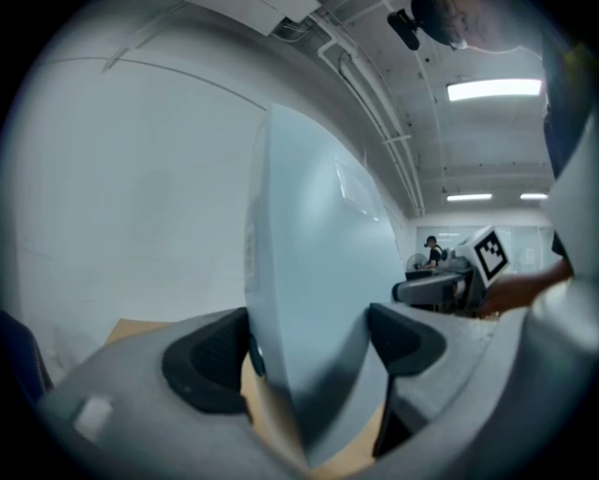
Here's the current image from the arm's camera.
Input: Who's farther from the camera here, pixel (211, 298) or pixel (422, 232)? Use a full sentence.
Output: Depth comparison of pixel (211, 298) and pixel (422, 232): the farther is pixel (422, 232).
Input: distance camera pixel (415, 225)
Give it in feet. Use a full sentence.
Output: Measured from the camera, pixel (415, 225) is 12.3 feet away.
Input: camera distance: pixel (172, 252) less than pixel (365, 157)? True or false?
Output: true
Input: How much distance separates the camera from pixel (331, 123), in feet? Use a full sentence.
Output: Along the camera's viewing axis, pixel (331, 123) is 4.5 feet out.
